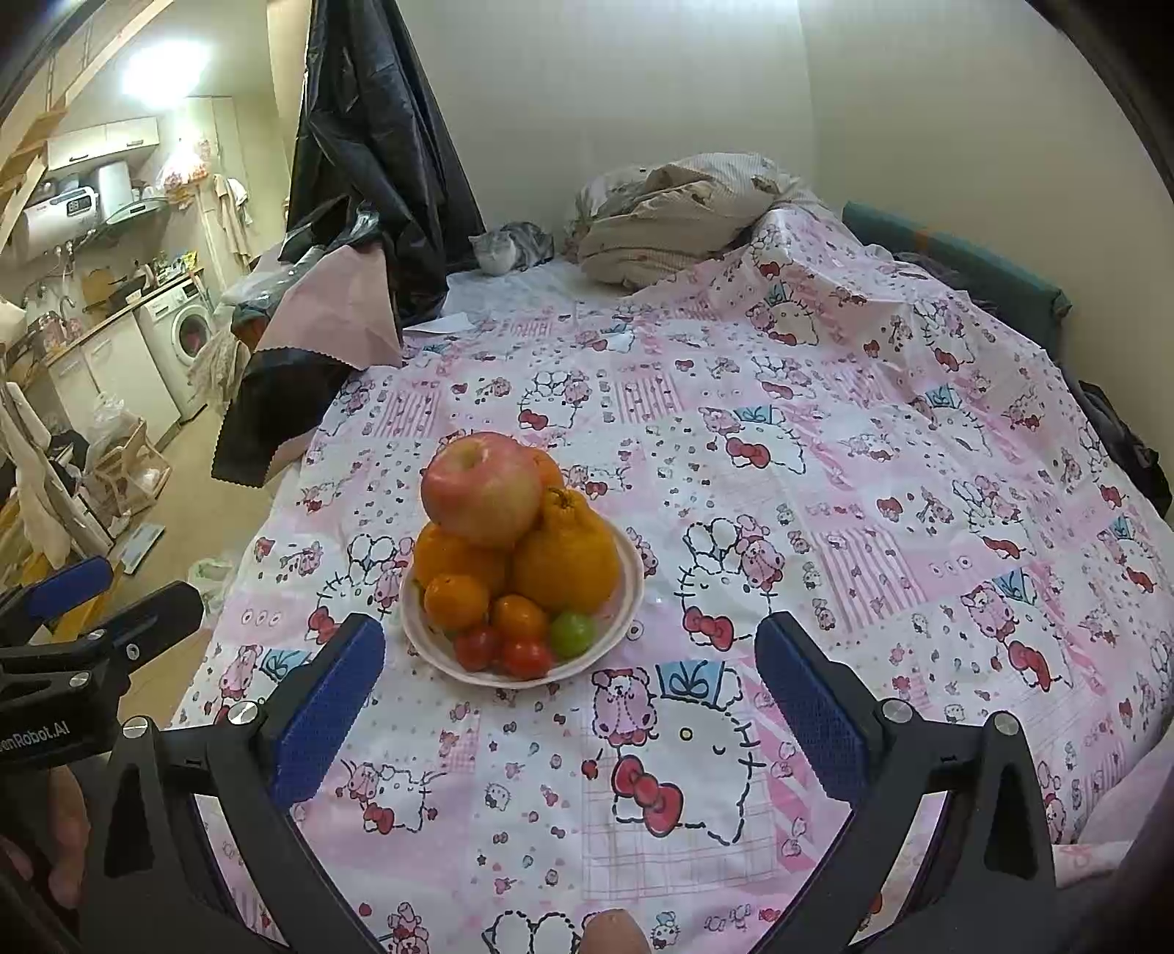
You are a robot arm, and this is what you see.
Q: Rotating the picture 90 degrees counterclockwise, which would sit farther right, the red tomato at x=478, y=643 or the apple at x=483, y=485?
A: the red tomato
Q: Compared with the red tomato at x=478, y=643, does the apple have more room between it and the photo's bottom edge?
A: yes
